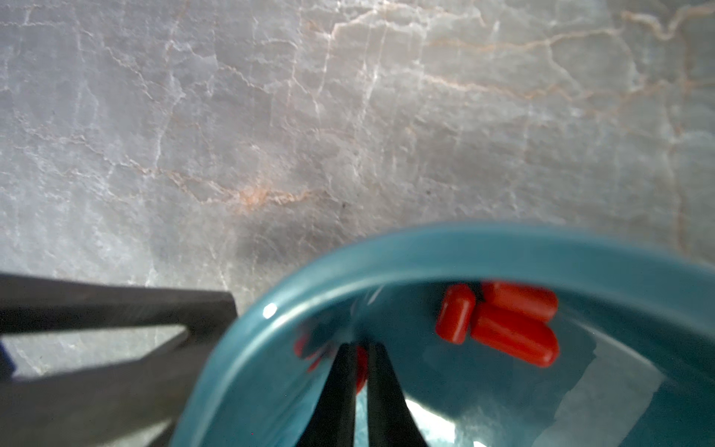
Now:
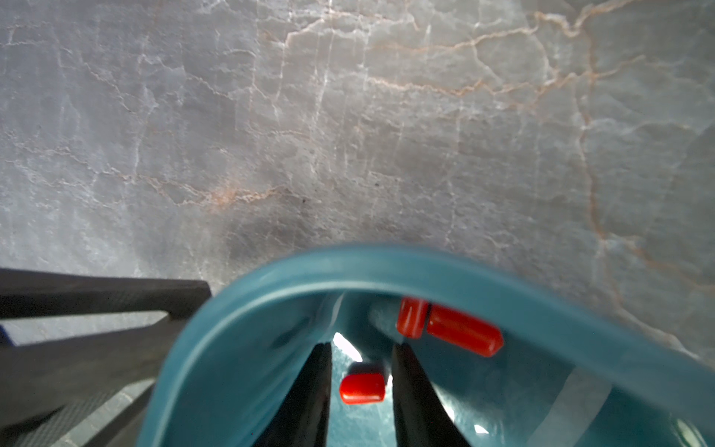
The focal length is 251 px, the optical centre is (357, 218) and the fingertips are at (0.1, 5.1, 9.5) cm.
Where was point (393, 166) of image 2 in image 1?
[448, 173]
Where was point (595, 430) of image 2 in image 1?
out of view
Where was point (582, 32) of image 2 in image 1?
[677, 36]
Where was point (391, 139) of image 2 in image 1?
[448, 144]
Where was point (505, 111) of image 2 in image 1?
[581, 119]
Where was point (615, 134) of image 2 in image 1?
[710, 150]
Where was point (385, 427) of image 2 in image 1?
out of view
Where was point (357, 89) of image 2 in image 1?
[411, 88]
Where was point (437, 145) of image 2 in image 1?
[500, 153]
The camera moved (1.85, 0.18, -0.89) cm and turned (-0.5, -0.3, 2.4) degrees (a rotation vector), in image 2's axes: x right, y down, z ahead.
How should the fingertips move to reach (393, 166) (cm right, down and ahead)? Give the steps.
Same point in image 1: (448, 173)
Lens distortion: small
Without the rotation = (448, 173) rotated by (0.5, 0.3, -2.4) degrees = (448, 167)
Disparity in x = 448 - 393 = 55 px
Pixels from centre = 448 - 357 = 91 px
Depth = (focal length × move right - pixels from centre × move ahead) / disparity = (251 × 1.85 - 91 × (-0.89)) / 55 = (464.35 - (-80.99)) / 55 = 545.34 / 55 = 9.9 cm
Right of the camera ≈ 1.4 cm
Down from the camera ≈ -1.9 cm
From the fingertips = (right, down, depth) - fingertips = (1.4, -1.9, 9.9) - (0.1, 5.1, 9.5) = (1.3, -7.0, 0.4) cm
Is that point where the fingertips would close? no
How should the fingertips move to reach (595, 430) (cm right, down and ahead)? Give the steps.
Same point in image 1: out of view, so can't triangulate
Depth ≈ 8.6 cm
Right of the camera ≈ 8.1 cm
Down from the camera ≈ 6.8 cm
From the fingertips = (right, down, depth) - fingertips = (8.1, 6.8, 8.6) - (0.1, 5.1, 9.5) = (8.0, 1.7, -0.9) cm
Is that point where the fingertips would close? no
